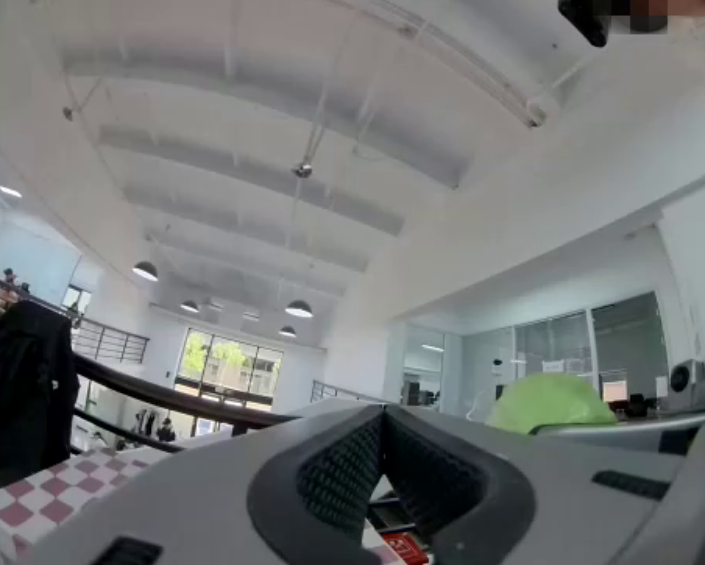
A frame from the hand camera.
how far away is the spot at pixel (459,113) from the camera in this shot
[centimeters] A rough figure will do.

196 cm

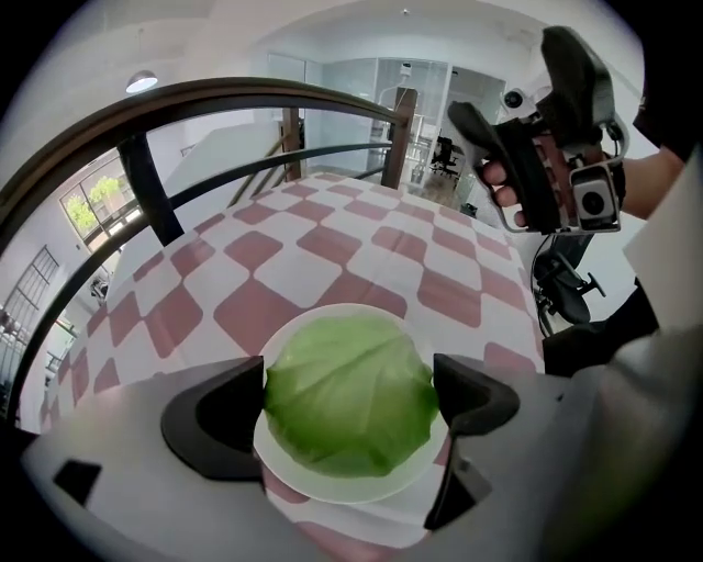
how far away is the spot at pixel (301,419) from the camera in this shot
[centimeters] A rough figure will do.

7 cm

